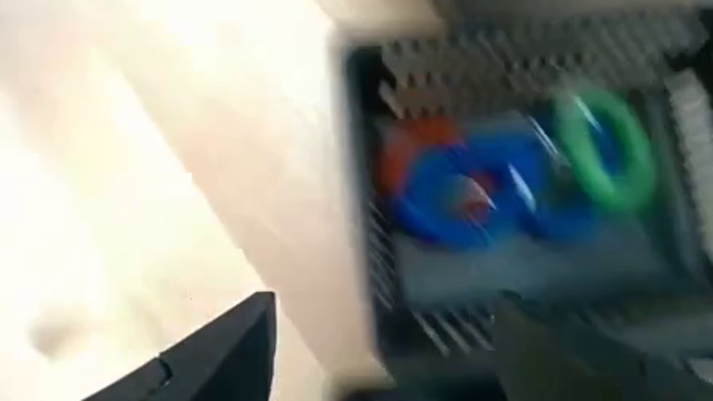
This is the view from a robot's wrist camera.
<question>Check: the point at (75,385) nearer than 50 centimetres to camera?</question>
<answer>yes</answer>
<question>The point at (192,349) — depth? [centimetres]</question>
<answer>About 7.4 centimetres.</answer>
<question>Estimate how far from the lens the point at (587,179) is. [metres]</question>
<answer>Looks like 0.204 metres.</answer>
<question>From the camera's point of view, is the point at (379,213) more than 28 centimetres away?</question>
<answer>no</answer>
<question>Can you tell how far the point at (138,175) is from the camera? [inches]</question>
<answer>Its depth is about 8.8 inches.</answer>
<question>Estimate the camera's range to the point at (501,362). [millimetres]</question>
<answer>Depth: 101 millimetres.</answer>
